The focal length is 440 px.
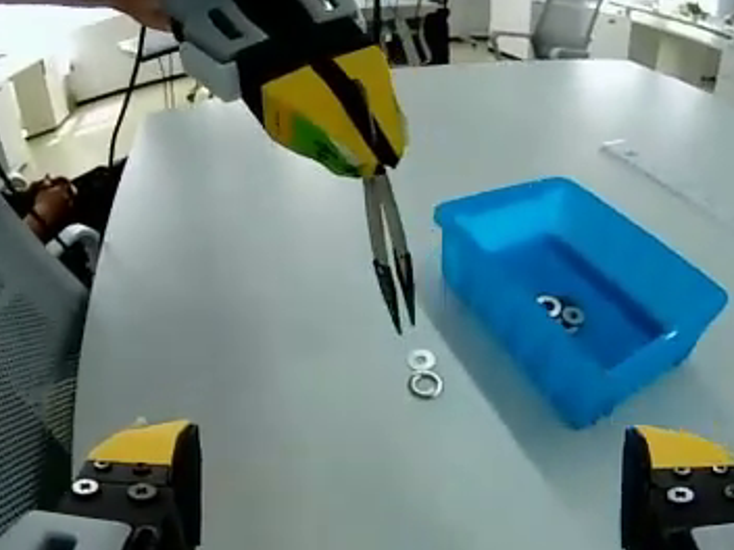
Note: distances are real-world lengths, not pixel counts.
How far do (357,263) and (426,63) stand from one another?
2447mm

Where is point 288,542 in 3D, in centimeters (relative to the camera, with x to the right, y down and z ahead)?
(-3.8, 12.2, 17.2)

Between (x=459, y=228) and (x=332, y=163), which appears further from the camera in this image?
(x=459, y=228)

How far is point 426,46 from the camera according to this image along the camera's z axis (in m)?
2.332

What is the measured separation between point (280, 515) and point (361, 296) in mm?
157

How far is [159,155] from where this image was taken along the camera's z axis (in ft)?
1.713

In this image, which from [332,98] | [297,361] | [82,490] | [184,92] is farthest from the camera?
[184,92]

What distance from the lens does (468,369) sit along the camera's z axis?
24.5 cm

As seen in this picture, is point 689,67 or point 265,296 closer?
point 265,296

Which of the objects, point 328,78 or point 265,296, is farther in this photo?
point 265,296

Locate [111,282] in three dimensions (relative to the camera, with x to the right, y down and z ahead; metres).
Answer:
(-0.213, 0.010, 0.323)

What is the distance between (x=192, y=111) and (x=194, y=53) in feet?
1.943

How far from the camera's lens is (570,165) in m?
0.439

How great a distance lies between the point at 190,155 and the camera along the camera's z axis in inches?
20.23

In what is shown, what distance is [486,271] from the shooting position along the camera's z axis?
0.807 feet

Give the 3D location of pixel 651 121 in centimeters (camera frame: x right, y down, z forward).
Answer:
(44.5, -23.6, 55.8)

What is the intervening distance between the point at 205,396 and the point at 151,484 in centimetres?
13.1

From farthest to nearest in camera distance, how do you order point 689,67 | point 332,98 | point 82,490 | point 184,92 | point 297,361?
point 184,92
point 689,67
point 297,361
point 332,98
point 82,490

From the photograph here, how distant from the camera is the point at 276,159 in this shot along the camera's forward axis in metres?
0.484

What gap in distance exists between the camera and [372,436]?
0.216m

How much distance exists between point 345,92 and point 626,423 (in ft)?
0.713

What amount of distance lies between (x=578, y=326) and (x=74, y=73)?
4.854 m

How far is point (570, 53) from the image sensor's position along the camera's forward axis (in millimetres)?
2006
